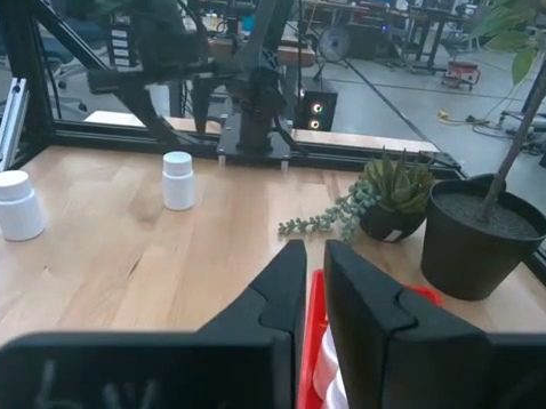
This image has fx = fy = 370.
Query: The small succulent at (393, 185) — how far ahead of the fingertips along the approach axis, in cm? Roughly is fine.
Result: 32 cm.
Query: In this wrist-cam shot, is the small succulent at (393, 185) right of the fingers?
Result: Yes.
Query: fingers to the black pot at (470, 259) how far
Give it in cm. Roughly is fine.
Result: 33 cm.
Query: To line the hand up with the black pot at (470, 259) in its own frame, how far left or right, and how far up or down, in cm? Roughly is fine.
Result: 18 cm to the right, then 13 cm down.
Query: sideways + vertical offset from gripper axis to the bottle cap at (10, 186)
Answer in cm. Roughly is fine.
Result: 29 cm to the left, then 6 cm down.
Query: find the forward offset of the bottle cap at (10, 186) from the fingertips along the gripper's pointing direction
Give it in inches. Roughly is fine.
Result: 10 in.
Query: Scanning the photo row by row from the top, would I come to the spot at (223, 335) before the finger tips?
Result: No.
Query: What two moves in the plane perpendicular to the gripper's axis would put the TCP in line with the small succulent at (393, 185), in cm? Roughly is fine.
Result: 12 cm to the right, then 8 cm down.
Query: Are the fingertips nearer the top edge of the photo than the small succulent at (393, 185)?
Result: No.
